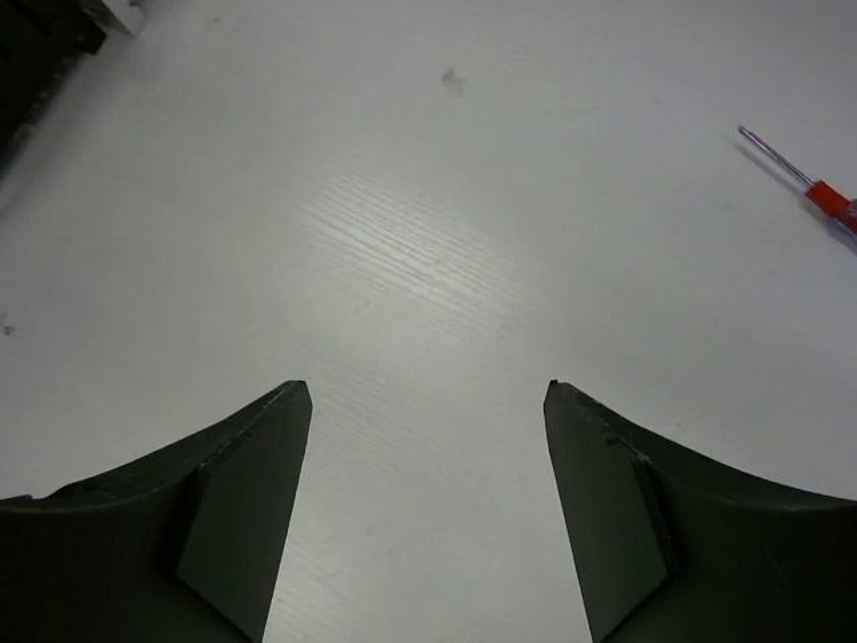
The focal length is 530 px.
- TCP to the screwdriver seen at (840, 208) along tool axis (cm): 16.9
- the screwdriver seen at (840, 208) L/R: right
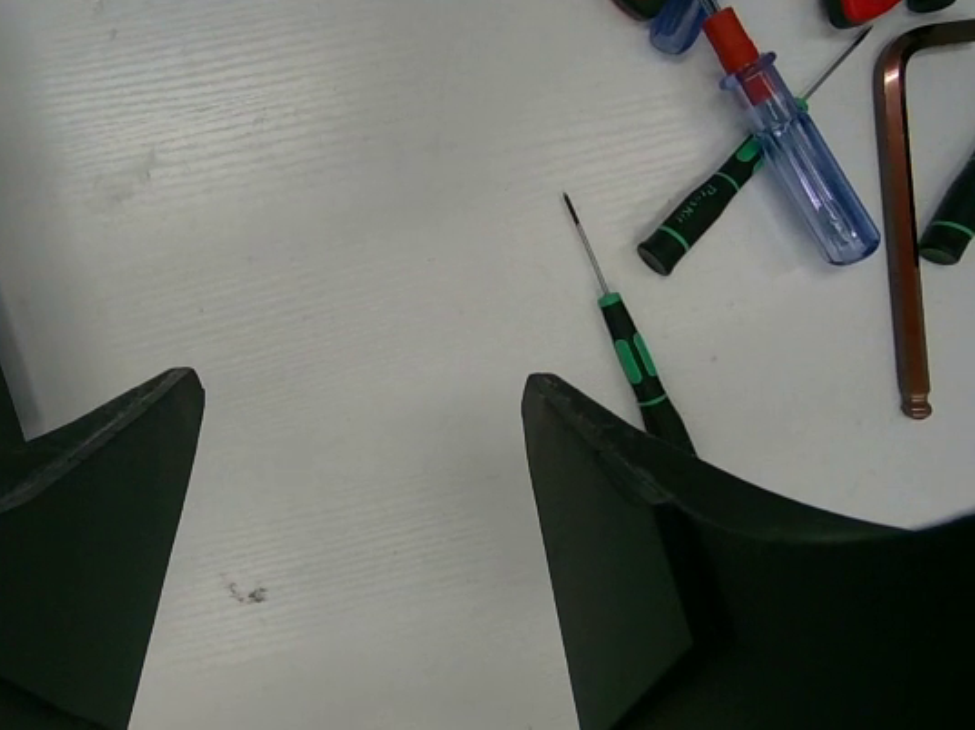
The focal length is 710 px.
- TCP to the brown L-shaped hex key seen at (896, 57) along tool axis (cm): 20.0
- the black-and-green screwdriver seen at (661, 420) L/R: right
